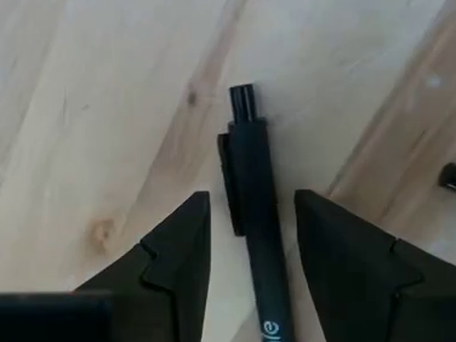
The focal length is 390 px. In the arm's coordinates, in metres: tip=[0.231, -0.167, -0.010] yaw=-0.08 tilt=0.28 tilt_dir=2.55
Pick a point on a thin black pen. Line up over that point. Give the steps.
Thin black pen: pixel (254, 231)
Where the gripper would land: (250, 204)
Offset right in the image ≈ 0.001 m
Offset up in the image ≈ -0.008 m
Image right, in the arm's axes = (cos(yaw), sin(yaw)) = (cos(-0.08), sin(-0.08)) = (0.997, -0.080)
Image up, in the arm's axes = (-sin(yaw), cos(yaw)) = (0.080, 0.997)
Move = offset right · image right + offset up · image up = 0.001 · (0.997, -0.080) + (-0.008) · (0.080, 0.997) = (0.000, -0.008) m
Goal = tip + move = (0.231, -0.167) + (0.000, -0.008) = (0.231, -0.175) m
Length of the move = √(0.000² + (-0.008)²) = 0.008 m
Lined up to begin with (within 0.02 m)? 0.008 < 0.02, so yes
